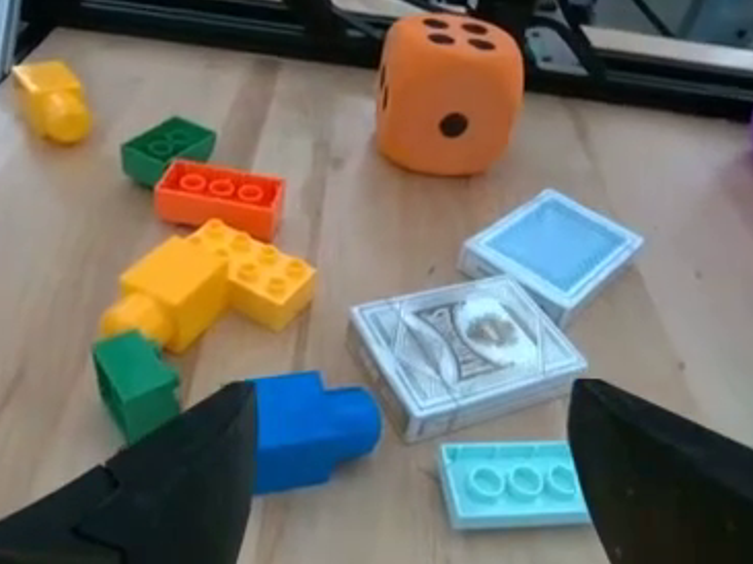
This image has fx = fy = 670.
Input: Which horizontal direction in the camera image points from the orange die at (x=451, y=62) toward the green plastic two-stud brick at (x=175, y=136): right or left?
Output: left
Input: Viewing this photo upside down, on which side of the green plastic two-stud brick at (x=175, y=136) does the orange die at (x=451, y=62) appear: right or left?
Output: left
